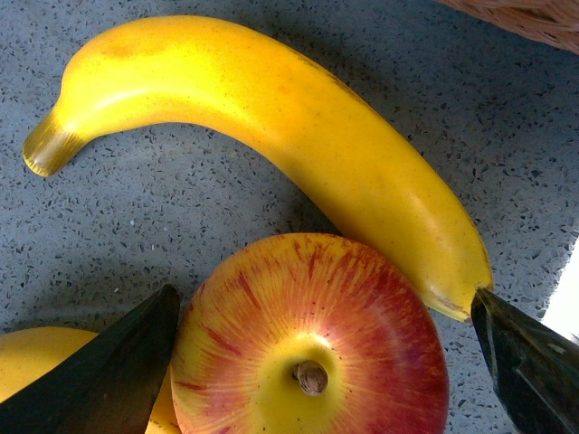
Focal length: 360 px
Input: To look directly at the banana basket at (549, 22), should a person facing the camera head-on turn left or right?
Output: left
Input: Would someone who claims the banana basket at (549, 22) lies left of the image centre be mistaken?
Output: yes
